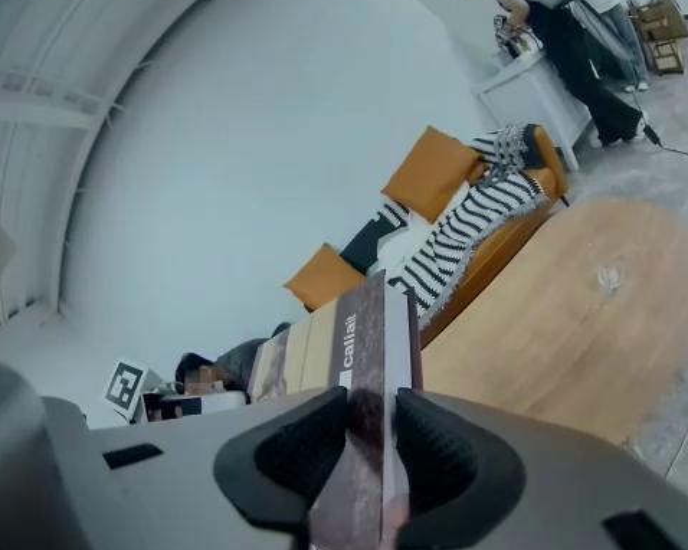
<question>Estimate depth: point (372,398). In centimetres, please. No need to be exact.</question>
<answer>I'd say 10 cm.</answer>
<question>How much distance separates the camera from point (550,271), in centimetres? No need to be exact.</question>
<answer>The camera is 42 cm from point (550,271).</answer>
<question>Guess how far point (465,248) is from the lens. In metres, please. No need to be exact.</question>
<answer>Looks like 0.90 m.</answer>
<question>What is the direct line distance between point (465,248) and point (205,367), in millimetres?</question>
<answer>Just about 1495 mm.</answer>
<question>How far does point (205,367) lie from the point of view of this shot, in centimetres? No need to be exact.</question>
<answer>Close to 109 cm.</answer>
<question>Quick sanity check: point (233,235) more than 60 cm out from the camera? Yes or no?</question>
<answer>Yes.</answer>
